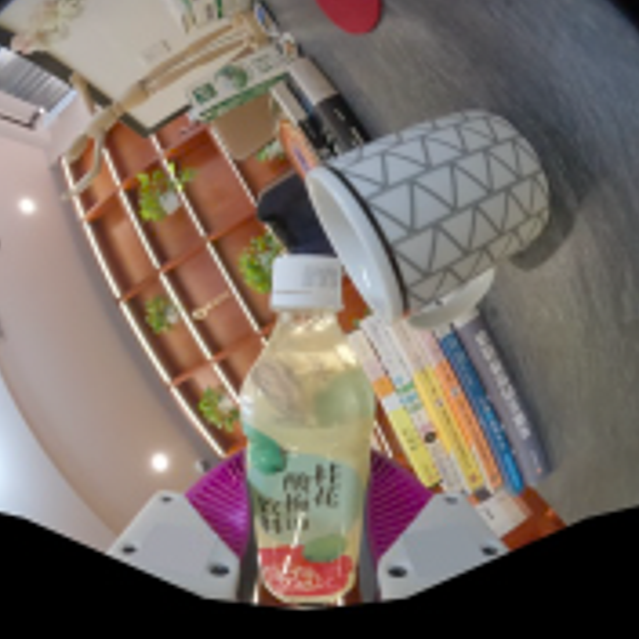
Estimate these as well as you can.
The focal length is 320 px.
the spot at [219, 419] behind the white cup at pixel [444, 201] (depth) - 229 centimetres
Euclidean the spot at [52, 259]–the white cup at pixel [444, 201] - 262 centimetres
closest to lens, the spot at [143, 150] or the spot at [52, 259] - the spot at [52, 259]
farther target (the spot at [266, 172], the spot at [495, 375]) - the spot at [266, 172]
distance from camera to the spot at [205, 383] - 246 centimetres
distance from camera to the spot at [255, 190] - 225 centimetres
